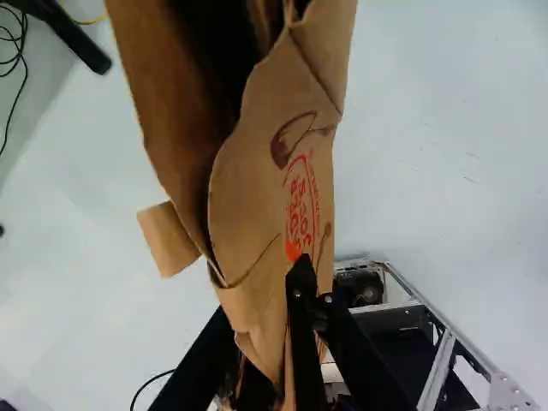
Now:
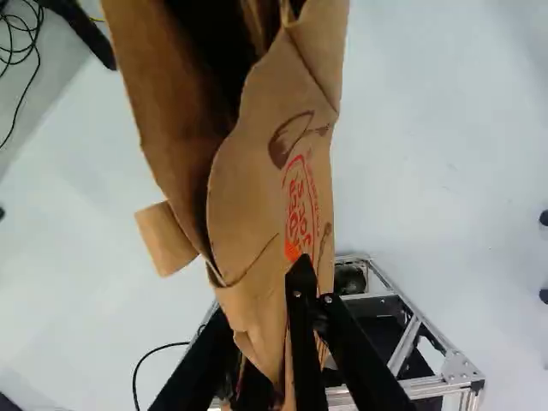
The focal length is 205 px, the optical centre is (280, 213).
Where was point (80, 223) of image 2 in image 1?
[79, 236]
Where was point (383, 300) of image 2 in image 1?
[407, 311]
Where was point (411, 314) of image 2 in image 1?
[442, 328]
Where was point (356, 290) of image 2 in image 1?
[373, 297]
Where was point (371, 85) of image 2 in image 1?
[378, 70]
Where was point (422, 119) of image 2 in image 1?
[437, 104]
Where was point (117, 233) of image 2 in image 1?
[117, 245]
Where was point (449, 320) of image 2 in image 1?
[475, 322]
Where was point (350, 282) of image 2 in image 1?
[366, 289]
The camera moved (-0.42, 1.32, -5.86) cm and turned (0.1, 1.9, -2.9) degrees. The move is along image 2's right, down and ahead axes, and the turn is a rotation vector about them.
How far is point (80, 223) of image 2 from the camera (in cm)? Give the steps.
Match in image 1: (79, 236)
Lens distortion: small
With the camera's turn undone = (79, 236) rotated by (-0.1, -1.9, 2.9) degrees = (64, 226)
Shift in x = 64 - 80 = -16 px
Pixels from centre = 64 - 280 = -216 px
Depth = (focal length * move right - pixels from centre * move ahead) / shift = (205 * (-0.42) - (-216) * (-5.86)) / (-16) = (-86.1 - 1265.76) / (-16) = -1351.86 / (-16) = 84.5 cm
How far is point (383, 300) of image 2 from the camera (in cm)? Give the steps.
Match in image 1: (407, 311)
Lens distortion: small
With the camera's turn undone = (407, 311) rotated by (-0.1, -1.9, 2.9) degrees = (393, 316)
Shift in y = 316 - 300 = 16 px
Pixels from centre = 316 - 213 = 103 px
Depth = (focal length * move down - pixels from centre * move ahead) / shift = (205 * 1.32 - 103 * (-5.86)) / 16 = (270.6 - (-603.58)) / 16 = 874.18 / 16 = 54.6 cm
